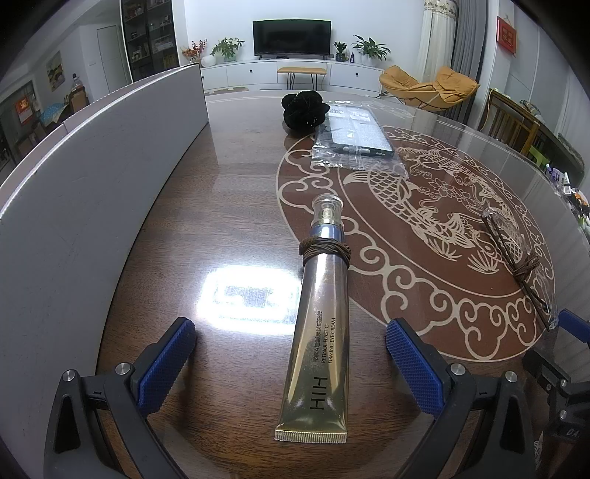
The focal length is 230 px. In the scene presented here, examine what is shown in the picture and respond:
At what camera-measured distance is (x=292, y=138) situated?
0.244 m

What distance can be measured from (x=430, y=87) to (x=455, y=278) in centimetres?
193.1

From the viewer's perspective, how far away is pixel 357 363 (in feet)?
0.344

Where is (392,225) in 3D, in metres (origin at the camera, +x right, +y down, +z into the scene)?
(0.079, -0.023, 0.161)

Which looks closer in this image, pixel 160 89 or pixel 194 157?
pixel 160 89

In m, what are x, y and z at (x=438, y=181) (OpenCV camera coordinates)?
(0.165, -0.082, 0.203)

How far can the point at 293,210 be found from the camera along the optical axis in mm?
169

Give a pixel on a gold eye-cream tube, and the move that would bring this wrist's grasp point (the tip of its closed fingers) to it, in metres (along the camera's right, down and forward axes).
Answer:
(321, 332), offset (0.015, 0.000, -0.032)

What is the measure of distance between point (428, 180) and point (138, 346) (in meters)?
0.291

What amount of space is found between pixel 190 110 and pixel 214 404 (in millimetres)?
303

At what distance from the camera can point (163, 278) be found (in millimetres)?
135

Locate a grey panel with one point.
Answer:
[92, 177]

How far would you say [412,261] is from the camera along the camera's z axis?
14.1cm

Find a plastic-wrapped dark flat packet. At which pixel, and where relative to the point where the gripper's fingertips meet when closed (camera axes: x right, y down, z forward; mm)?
(350,136), offset (70, -170, 97)

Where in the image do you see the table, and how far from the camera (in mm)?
(240, 206), 172 mm

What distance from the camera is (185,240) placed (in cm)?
15.3

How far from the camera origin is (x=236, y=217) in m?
0.165

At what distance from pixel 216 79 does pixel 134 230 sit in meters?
3.010

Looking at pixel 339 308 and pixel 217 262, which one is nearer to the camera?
pixel 339 308

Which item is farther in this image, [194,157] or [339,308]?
[194,157]

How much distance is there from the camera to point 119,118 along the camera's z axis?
0.106 m
